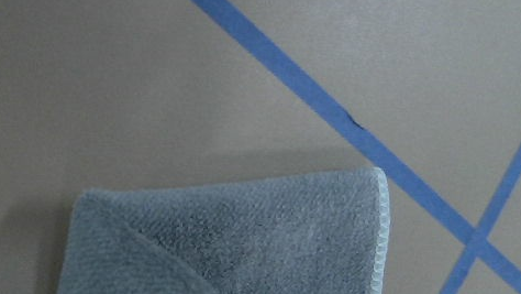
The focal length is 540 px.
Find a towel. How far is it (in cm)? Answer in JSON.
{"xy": [232, 292], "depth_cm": 20.9}
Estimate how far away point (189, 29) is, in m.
0.220
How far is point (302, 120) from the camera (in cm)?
24.3
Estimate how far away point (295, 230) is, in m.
0.223
